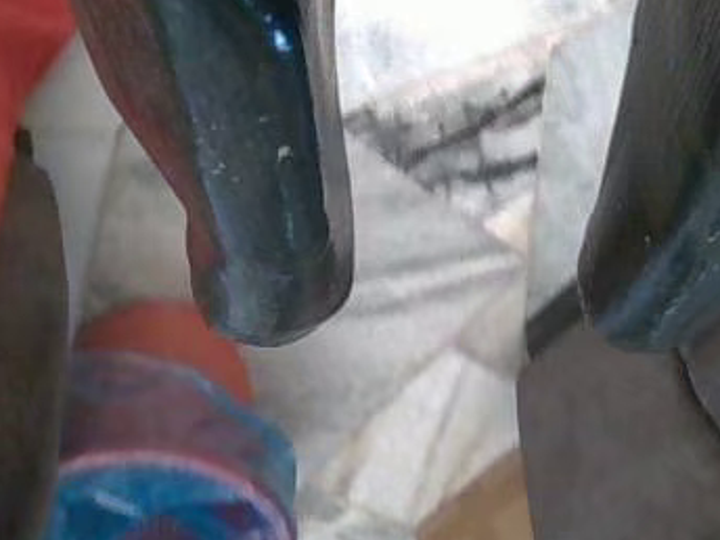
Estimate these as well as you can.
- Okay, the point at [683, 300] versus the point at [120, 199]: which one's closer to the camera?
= point at [683, 300]
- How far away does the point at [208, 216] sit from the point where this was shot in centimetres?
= 7.1
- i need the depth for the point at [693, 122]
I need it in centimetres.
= 6.6
